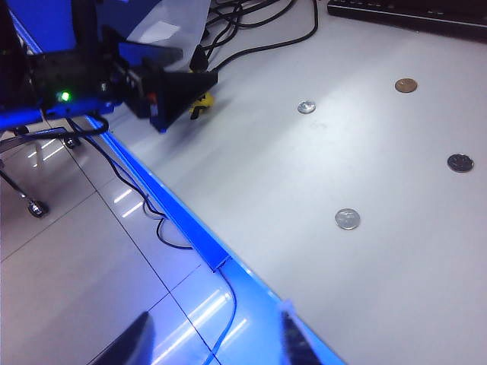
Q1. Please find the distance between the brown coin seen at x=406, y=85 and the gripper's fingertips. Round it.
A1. 33 centimeters.

